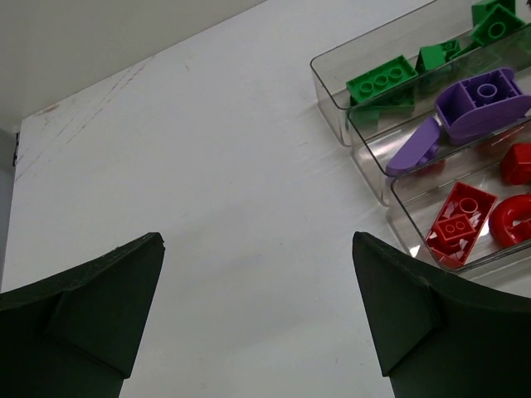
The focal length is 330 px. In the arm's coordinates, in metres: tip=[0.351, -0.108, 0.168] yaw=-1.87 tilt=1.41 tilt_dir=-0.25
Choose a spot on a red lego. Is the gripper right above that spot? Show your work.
Red lego: pixel (452, 236)
Where the gripper would land: (310, 307)
Gap right in the image ≈ 0.117 m
Gap up in the image ≈ 0.040 m
Image right, in the arm's axes = (cos(yaw), sin(yaw)) = (cos(-1.87), sin(-1.87)) = (-0.295, -0.956)
Image up, in the arm's axes = (-sin(yaw), cos(yaw)) = (0.956, -0.295)
Move = gap right × image right + gap up × image up = 0.117 × (-0.295, -0.956) + 0.040 × (0.956, -0.295) = (0.004, -0.124) m
New position = tip + move = (0.351, -0.108) + (0.004, -0.124) = (0.355, -0.232) m
Distance to move = √(0.004² + (-0.124)²) = 0.124 m
Lined up (within 0.02 m)? 0.124 ≥ 0.02, so no
